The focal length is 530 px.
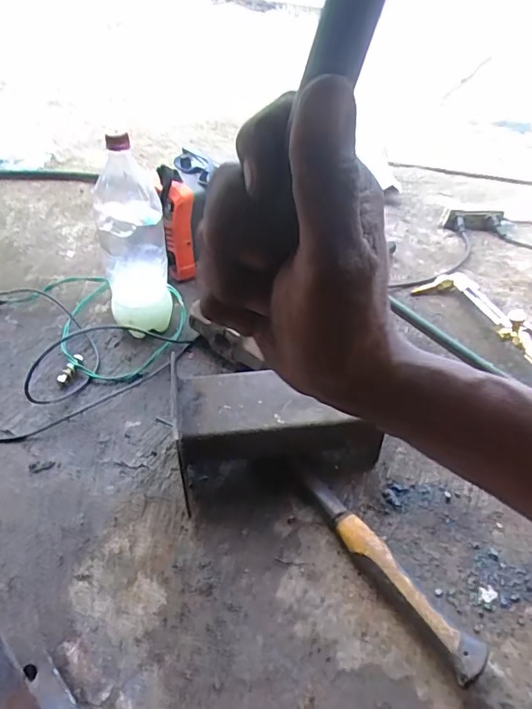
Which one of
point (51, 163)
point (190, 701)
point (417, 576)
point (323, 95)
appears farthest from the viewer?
point (51, 163)

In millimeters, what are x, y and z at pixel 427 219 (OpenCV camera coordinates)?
(353, -295, 1148)

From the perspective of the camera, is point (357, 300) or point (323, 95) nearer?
point (323, 95)

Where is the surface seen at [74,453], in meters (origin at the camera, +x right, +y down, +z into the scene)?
(-0.240, 0.124, 0.658)

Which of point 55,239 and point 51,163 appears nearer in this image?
point 55,239

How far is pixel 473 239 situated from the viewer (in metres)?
1.060

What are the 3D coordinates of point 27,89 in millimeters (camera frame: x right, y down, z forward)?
(-729, -810, 1605)

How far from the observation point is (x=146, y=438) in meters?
0.676

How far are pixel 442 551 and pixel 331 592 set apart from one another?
12.8 centimetres

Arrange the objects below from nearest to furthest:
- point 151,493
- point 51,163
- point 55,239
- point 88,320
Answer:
point 151,493 → point 88,320 → point 55,239 → point 51,163

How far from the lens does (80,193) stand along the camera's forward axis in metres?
1.136

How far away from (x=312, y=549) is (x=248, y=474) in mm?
132

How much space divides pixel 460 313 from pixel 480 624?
49.5 centimetres

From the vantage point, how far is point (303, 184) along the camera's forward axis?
0.598 ft

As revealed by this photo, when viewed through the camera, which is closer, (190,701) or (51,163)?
(190,701)

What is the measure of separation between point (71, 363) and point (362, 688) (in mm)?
535

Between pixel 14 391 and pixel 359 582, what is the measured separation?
0.514m

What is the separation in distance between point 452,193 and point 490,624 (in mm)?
1137

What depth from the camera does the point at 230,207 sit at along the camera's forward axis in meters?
0.209

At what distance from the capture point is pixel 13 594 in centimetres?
53.0

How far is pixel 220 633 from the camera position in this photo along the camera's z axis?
1.672 ft

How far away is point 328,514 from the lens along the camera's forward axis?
0.588 meters

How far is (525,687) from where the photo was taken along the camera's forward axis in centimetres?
46.8
